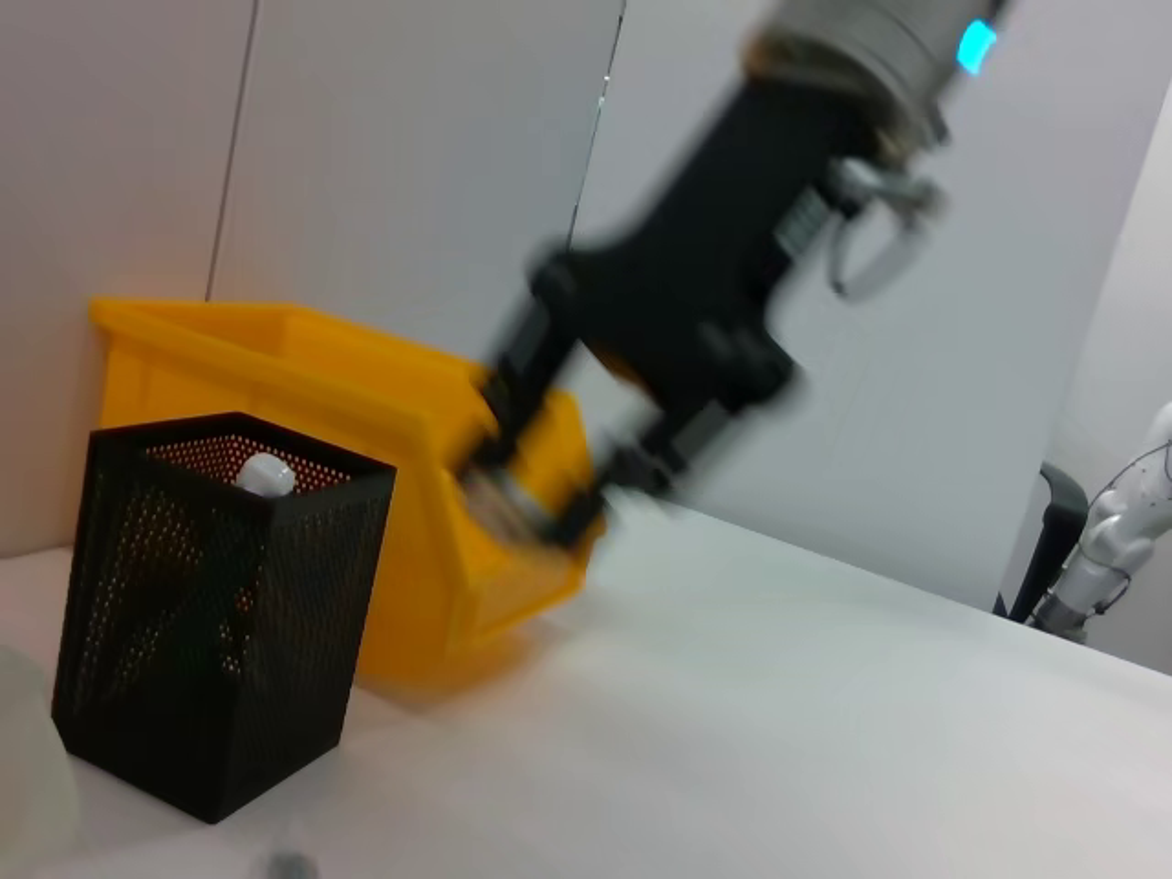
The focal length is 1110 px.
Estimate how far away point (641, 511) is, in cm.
85.2
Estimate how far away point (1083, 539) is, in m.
1.95
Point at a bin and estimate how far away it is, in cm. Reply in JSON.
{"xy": [458, 599], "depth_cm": 44.7}
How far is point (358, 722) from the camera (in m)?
0.44
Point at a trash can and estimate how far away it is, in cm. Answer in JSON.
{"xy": [222, 596], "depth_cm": 34.4}
